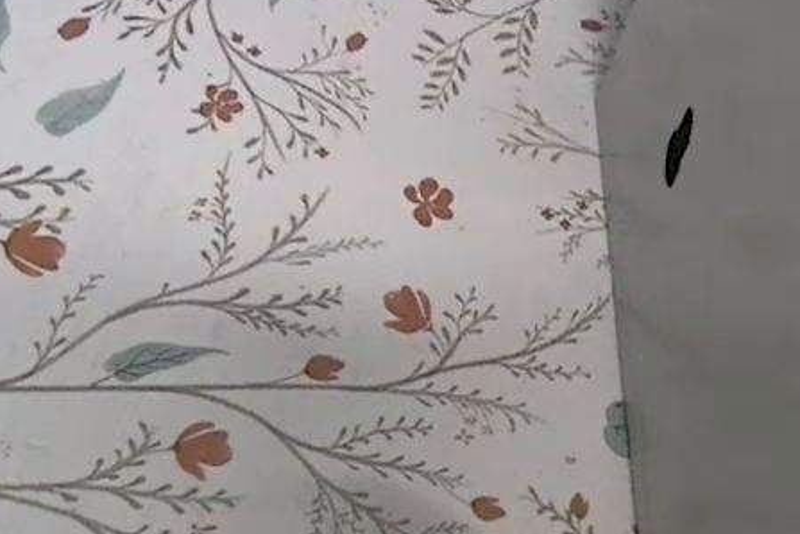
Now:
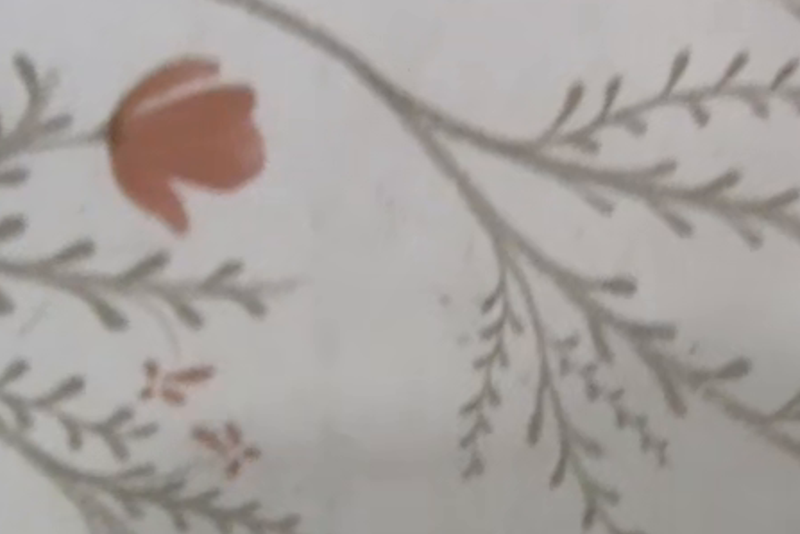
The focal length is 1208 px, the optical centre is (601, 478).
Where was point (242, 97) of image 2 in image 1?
[223, 434]
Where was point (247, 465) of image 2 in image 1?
out of view
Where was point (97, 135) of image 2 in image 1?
[170, 447]
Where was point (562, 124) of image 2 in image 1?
[339, 441]
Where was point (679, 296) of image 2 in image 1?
[383, 497]
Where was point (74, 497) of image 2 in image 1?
out of view
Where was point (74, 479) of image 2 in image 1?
out of view
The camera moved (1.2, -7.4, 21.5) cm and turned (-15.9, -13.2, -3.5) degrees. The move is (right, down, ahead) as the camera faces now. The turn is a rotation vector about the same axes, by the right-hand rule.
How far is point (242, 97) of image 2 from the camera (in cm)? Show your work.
Match in image 1: (223, 434)
Lens distortion: small, but non-square pixels can throw off triangulation
Estimated depth: about 12.0 cm
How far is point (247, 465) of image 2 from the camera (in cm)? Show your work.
Match in image 1: out of view, so can't triangulate
Estimated depth: about 11.4 cm
